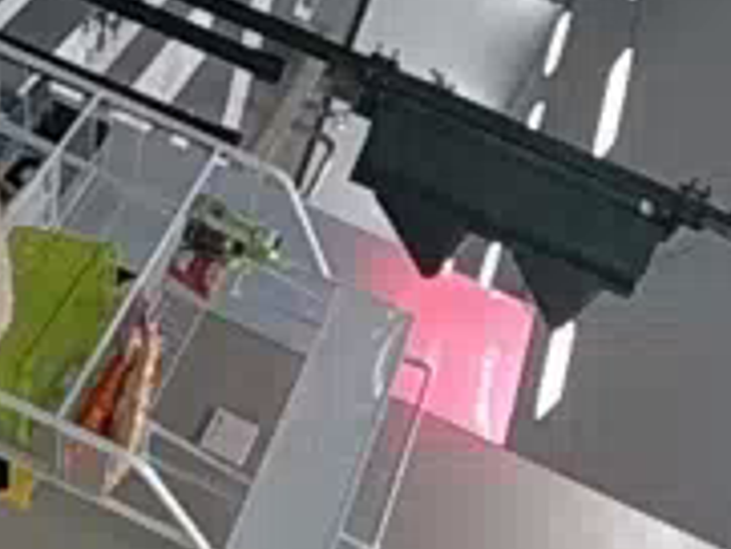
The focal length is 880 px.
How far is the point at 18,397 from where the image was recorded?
4.474ft

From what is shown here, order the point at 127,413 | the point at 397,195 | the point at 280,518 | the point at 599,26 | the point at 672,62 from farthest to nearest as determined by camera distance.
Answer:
the point at 599,26
the point at 672,62
the point at 397,195
the point at 280,518
the point at 127,413

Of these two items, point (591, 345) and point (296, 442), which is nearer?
point (296, 442)

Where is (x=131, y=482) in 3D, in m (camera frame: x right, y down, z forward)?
(-0.570, 0.504, 2.050)

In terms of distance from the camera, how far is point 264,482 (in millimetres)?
1680

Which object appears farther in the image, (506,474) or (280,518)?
(506,474)

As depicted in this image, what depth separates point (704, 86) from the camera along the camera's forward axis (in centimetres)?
528.5

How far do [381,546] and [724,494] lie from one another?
56.73 inches

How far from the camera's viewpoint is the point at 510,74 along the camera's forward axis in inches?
422.71

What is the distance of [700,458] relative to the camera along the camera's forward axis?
3296 mm

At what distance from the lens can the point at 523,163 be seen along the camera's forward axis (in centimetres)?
206.8

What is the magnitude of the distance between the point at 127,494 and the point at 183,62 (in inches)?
128.96

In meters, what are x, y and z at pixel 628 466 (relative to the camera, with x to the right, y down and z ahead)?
(1.102, 0.824, 3.864)

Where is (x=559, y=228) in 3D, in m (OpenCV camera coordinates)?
(0.433, -0.103, 2.084)

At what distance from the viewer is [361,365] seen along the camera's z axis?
189.6 centimetres

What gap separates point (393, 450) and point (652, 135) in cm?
417.0

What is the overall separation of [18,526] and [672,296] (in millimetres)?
3231

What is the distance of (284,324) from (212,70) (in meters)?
3.473

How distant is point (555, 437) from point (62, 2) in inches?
134.22

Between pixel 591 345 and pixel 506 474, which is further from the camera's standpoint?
pixel 591 345

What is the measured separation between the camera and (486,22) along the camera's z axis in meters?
10.790

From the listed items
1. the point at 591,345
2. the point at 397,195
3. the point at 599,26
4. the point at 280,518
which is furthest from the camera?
the point at 599,26

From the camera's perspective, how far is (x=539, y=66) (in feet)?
35.369
